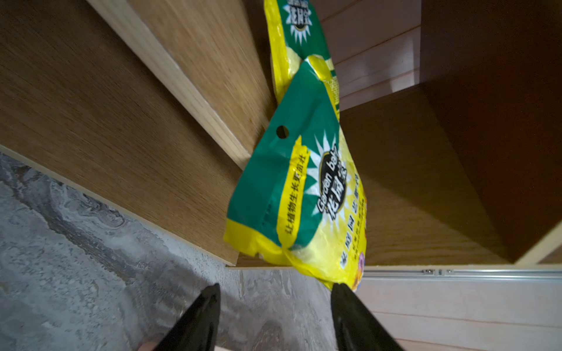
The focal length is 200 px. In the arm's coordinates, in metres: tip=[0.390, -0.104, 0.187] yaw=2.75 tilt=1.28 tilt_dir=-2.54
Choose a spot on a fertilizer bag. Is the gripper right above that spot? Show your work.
Fertilizer bag: pixel (303, 188)
Spot straight below the gripper: (99, 288)
Offset right in the image: about -0.002 m
Offset up in the image: about 0.047 m
Image right, in the arm's axes = (cos(yaw), sin(yaw)) = (cos(2.75), sin(2.75)) = (-0.924, 0.382)
Image up, in the arm's axes = (-sin(yaw), cos(yaw)) = (-0.382, -0.924)
Move = offset right * image right + offset up * image up = -0.002 * (-0.924, 0.382) + 0.047 * (-0.382, -0.924) = (-0.016, -0.044) m
Goal = tip + move = (0.390, -0.104) + (-0.016, -0.044) = (0.374, -0.148) m
Length of the move = sqrt((-0.016)^2 + (-0.044)^2) = 0.047 m
Lined up (within 0.02 m)? 0.047 >= 0.02, so no
